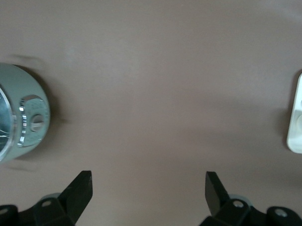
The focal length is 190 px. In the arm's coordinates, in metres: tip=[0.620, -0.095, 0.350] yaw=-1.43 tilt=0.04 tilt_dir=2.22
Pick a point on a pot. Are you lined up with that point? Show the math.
Pot: pixel (20, 97)
Going straight down, the gripper lands at: (161, 118)
Offset right in the image ≈ -0.301 m
Offset up in the image ≈ 0.066 m
Image right, in the arm's axes = (cos(yaw), sin(yaw)) = (cos(-1.43), sin(-1.43)) = (0.140, -0.990)
Image up, in the arm's axes = (-sin(yaw), cos(yaw)) = (0.990, 0.140)
Move = offset right × image right + offset up × image up = -0.301 × (0.140, -0.990) + 0.066 × (0.990, 0.140) = (0.023, 0.307) m
Target = tip + move = (0.620, -0.095) + (0.023, 0.307) = (0.643, 0.212) m
Length of the move = √(0.023² + 0.307²) = 0.308 m
Lined up (within 0.02 m)? 0.308 ≥ 0.02, so no
